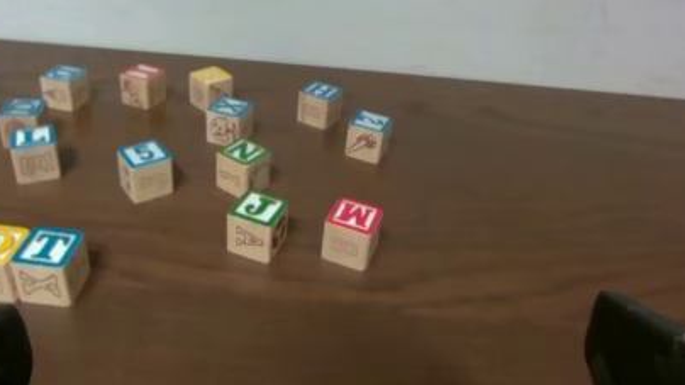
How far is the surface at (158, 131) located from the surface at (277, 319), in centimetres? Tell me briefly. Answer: From the surface at (158, 131) to the surface at (277, 319) it is 22.9 centimeters.
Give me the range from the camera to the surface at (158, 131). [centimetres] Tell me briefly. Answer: The z-distance from the camera to the surface at (158, 131) is 46.3 centimeters.
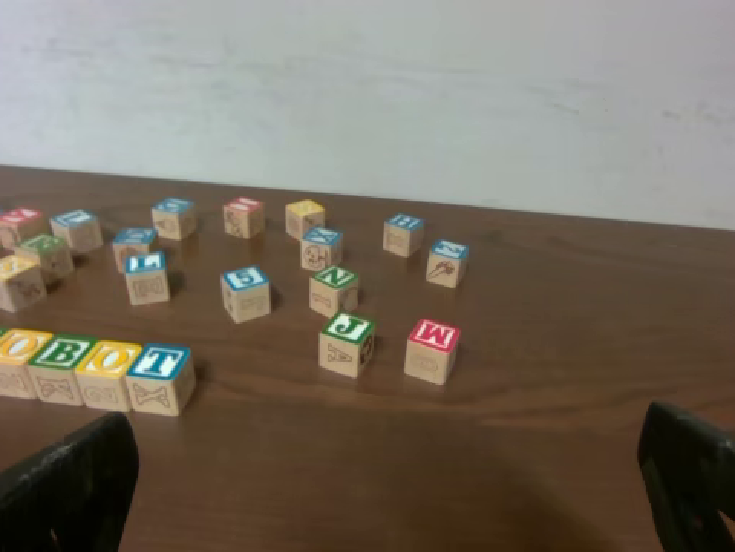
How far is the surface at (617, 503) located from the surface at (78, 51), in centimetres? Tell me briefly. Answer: From the surface at (617, 503) to the surface at (78, 51) it is 67.3 centimeters.
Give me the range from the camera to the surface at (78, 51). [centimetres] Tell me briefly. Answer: The z-distance from the camera to the surface at (78, 51) is 56.7 centimeters.
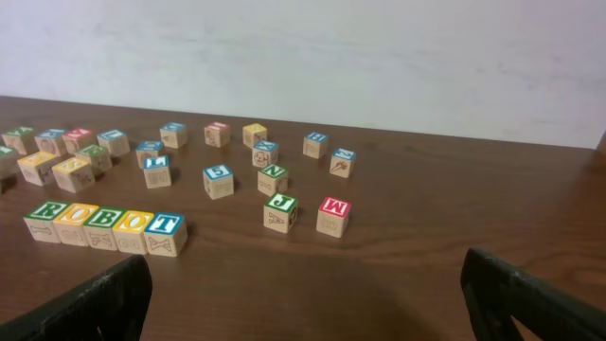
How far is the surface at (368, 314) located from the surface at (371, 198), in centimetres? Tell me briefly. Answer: From the surface at (368, 314) to the surface at (371, 198) it is 17.7 centimeters.
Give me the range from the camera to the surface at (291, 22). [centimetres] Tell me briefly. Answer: The z-distance from the camera to the surface at (291, 22) is 53.8 centimeters.
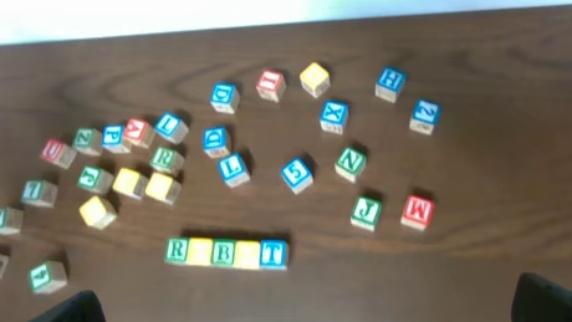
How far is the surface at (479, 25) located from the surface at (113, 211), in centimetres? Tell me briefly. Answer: From the surface at (479, 25) to the surface at (113, 211) it is 58.1 centimeters.
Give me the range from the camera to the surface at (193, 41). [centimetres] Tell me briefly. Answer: The z-distance from the camera to the surface at (193, 41) is 65.1 centimeters.
